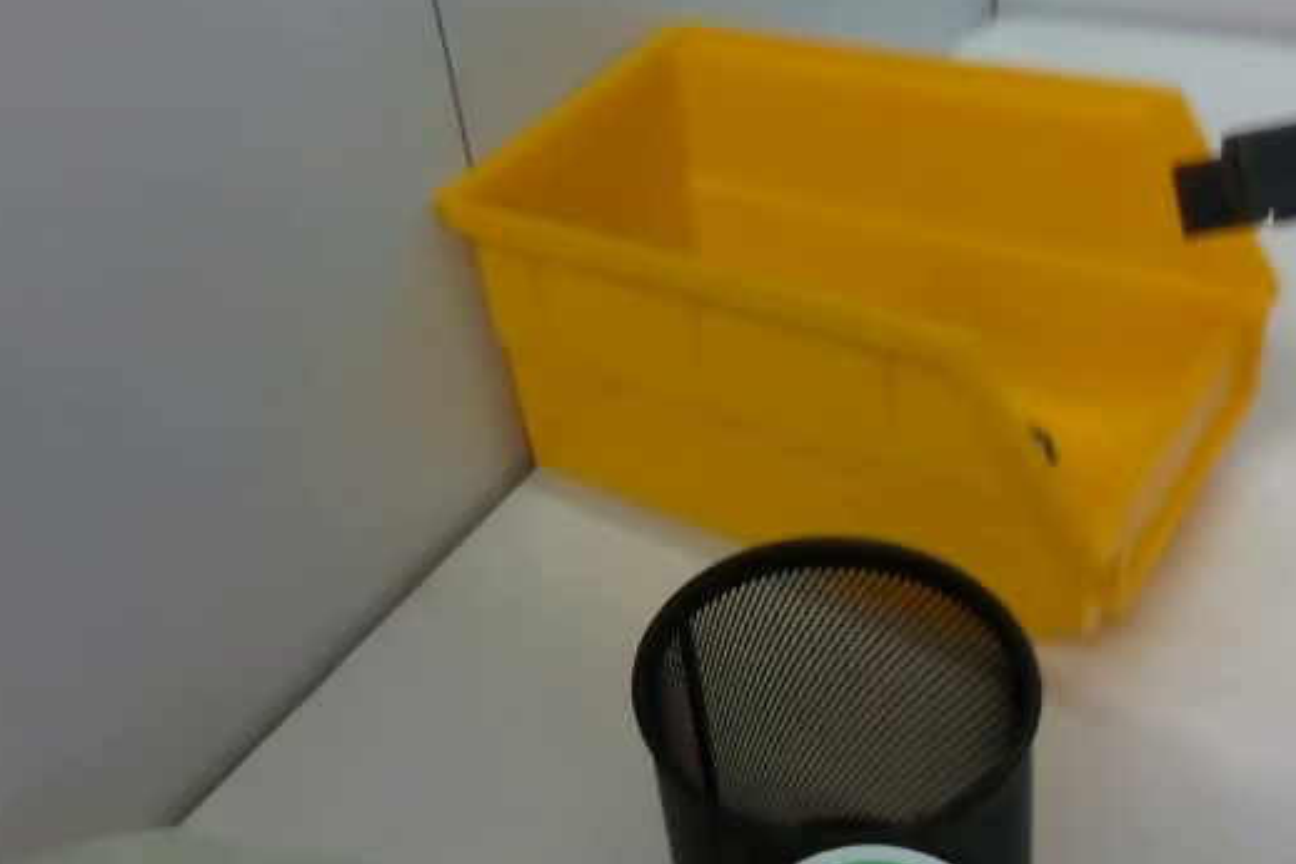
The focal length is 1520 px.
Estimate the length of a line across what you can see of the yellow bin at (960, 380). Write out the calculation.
Real span: about 24.8 cm
Opposite edges: (479, 165), (1244, 407)
Apparent span = sqrt((1244 - 479)^2 + (407 - 165)^2) = 802 px
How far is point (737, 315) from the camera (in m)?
0.431
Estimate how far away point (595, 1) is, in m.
0.526
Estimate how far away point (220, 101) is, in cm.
40.3
